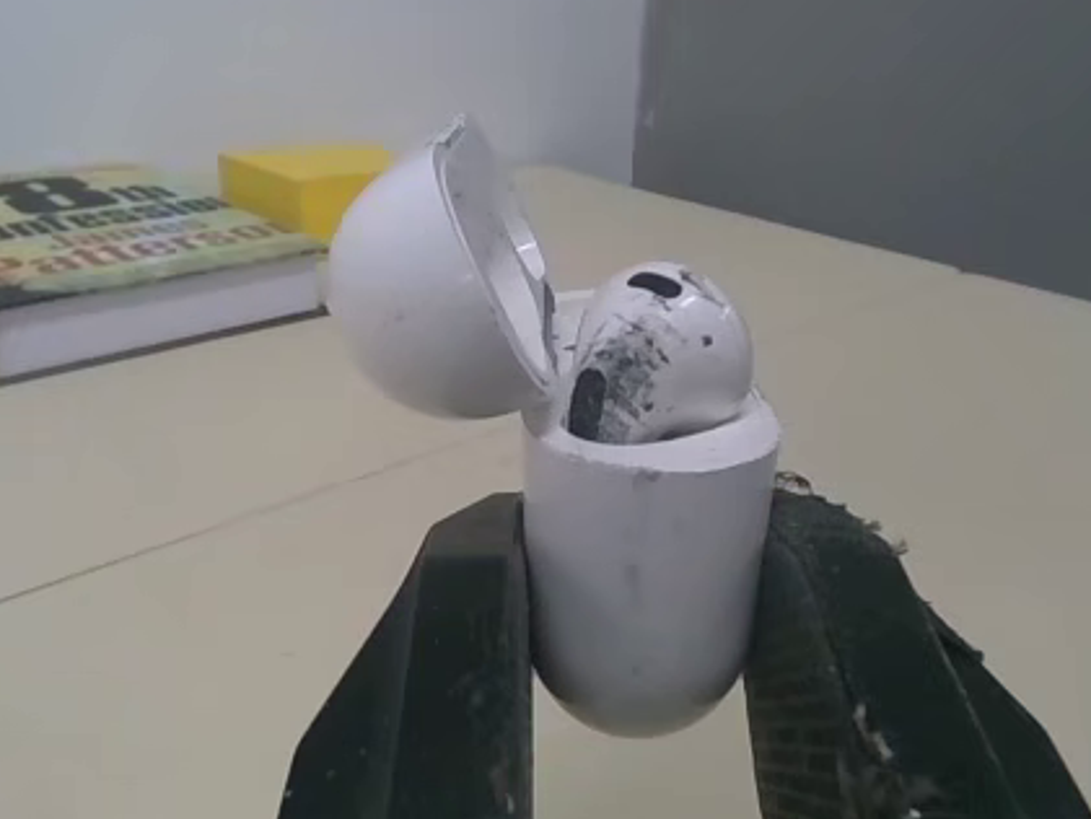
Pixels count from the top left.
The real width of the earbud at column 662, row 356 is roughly 1.3 cm.
